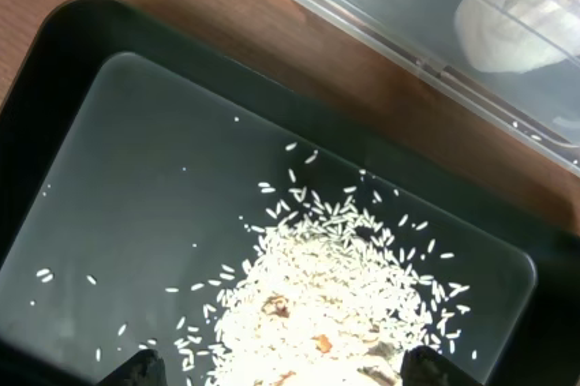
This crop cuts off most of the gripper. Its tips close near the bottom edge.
[request] how far do I still have to push forward to be even with the black tray near (100, 188)
[reply] Estimated 13cm.
[request] Give the lateral move that would center the gripper on the black tray near (100, 188).
[reply] Should be 9cm left.
